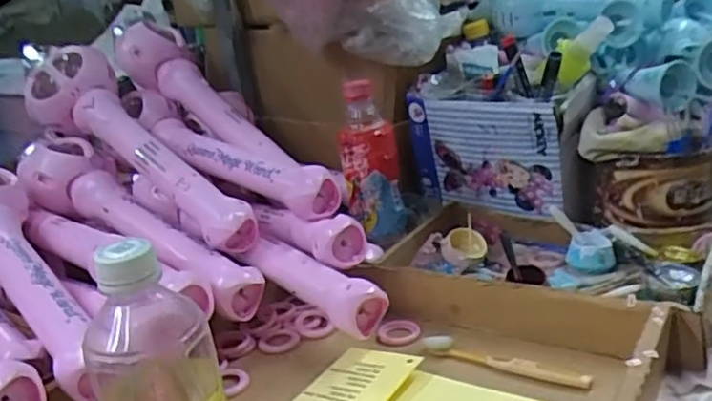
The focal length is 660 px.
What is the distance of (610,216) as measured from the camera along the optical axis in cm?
70.1

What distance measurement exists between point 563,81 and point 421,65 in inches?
6.05

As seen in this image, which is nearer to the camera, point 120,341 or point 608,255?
point 120,341

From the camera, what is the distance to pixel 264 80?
34.72 inches

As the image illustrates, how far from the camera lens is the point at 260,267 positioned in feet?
1.978

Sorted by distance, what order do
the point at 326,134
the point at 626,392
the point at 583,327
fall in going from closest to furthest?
the point at 626,392
the point at 583,327
the point at 326,134

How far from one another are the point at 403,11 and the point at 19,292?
18.44 inches

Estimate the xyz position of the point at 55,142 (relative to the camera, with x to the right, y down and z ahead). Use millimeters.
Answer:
(-331, -64, 728)

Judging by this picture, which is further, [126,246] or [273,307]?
[273,307]

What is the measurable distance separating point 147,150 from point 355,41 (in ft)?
0.850

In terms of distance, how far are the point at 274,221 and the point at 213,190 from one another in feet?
0.264

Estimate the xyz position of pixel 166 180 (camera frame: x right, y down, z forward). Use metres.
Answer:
(-0.186, -0.019, 0.648)

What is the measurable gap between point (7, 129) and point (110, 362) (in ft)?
3.167

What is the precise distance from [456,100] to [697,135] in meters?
0.240

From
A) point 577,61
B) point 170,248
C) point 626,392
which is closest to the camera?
point 626,392

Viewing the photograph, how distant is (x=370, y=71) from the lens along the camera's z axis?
750mm

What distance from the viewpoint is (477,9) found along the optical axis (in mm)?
838

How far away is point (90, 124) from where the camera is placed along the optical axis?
696mm

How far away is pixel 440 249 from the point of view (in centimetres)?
69.5

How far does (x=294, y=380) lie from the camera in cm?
54.1

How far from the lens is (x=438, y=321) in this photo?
611 mm

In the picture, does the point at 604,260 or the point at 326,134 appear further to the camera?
the point at 326,134

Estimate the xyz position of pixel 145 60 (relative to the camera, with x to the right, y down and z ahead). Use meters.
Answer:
(-0.249, -0.165, 0.781)
